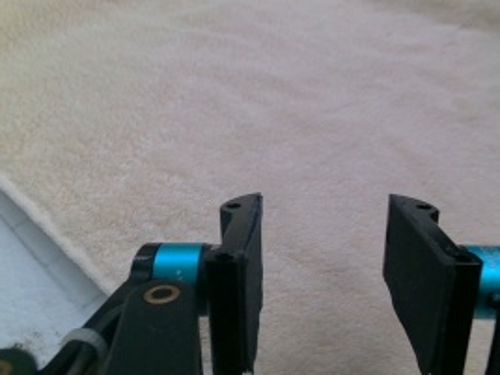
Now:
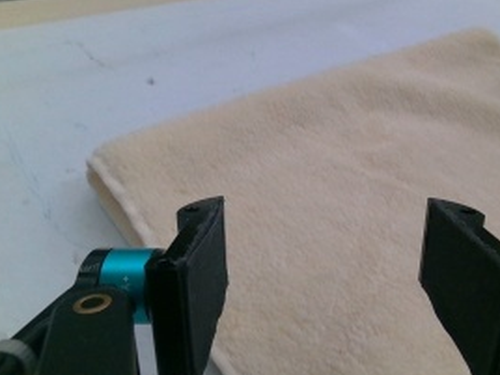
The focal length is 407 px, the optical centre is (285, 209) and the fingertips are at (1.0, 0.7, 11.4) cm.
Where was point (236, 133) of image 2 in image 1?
[36, 10]
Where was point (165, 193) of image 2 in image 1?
out of view
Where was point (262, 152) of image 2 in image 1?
[69, 25]
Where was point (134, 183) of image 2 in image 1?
out of view
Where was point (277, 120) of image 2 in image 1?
out of view
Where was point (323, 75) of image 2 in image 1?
out of view
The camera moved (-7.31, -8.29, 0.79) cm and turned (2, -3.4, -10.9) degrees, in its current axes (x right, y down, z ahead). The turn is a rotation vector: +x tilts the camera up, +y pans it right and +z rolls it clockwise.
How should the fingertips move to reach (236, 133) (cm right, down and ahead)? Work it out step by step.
In image 1: (36, 10)
Lens distortion: small
Without the rotation = (36, 10) rotated by (-2, 3.4, 10.9) degrees = (110, -6)
Disparity in y = -6 - 133 = -139 px
Pixels from centre = -6 - 209 = -215 px
Depth = (focal length * move down - pixels from centre * move ahead) / disparity = (407 * (-8.29) - (-215) * 0.79) / (-139) = (-3374.03 - (-169.85)) / (-139) = -3204.18 / (-139) = 23.1 cm
Right of the camera = (x - centre x) * depth / focal length = (236 - 285) * 23.1 / 407 = -2.8 cm
Down from the camera = (y - centre y) * depth / focal length = (133 - 209) * 23.1 / 407 = -4.3 cm
From the fingertips = (right, down, depth) - fingertips = (-2.8, -4.3, 23.1) - (1.0, 0.7, 11.4) = (-3.8, -5.0, 11.7) cm
Between the fingers? no
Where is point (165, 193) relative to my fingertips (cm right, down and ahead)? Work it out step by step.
In image 1: out of view, so can't triangulate
Depth by eye: about 19.3 cm
Right of the camera = (x - centre x) * depth / focal length = (165 - 285) * 19.3 / 407 = -5.7 cm
Down from the camera = (y - centre y) * depth / focal length = (193 - 209) * 19.3 / 407 = -0.8 cm
From the fingertips = (right, down, depth) - fingertips = (-5.7, -0.8, 19.3) - (1.0, 0.7, 11.4) = (-6.7, -1.5, 7.9) cm
Between the fingers? no
